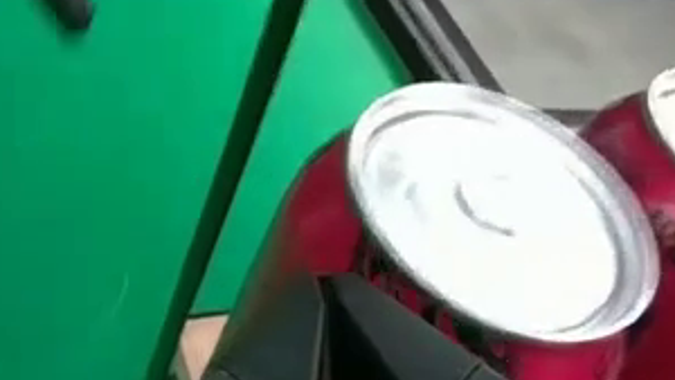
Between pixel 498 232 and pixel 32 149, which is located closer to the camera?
pixel 498 232

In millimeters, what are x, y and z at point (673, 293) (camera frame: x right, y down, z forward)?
(68, 21, 156)

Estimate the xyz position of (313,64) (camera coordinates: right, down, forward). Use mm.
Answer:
(-14, -72, 421)

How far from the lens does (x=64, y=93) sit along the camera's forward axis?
337mm

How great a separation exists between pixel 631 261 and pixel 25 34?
32.0cm

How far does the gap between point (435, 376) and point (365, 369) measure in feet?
0.04

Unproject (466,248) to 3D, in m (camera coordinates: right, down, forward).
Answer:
(0.020, 0.009, 0.115)

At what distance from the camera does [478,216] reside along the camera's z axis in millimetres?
119

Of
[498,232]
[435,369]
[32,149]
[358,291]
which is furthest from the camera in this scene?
[32,149]

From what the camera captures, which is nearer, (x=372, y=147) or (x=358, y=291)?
(x=358, y=291)

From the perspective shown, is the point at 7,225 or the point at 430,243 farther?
the point at 7,225

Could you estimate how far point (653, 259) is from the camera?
0.427ft

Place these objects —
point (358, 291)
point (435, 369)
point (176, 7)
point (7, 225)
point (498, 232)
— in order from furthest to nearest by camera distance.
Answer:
point (176, 7) > point (7, 225) > point (498, 232) > point (358, 291) > point (435, 369)

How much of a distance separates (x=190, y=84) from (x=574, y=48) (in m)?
2.18

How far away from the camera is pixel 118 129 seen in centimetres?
33.4

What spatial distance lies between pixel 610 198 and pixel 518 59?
7.033 ft

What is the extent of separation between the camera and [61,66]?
0.35 meters

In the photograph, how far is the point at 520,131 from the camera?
138 mm

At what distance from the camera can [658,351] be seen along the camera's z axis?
0.17m

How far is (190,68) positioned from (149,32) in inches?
1.28

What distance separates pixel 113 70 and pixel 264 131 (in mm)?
82

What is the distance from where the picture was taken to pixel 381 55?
453mm

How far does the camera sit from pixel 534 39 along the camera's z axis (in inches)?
90.81
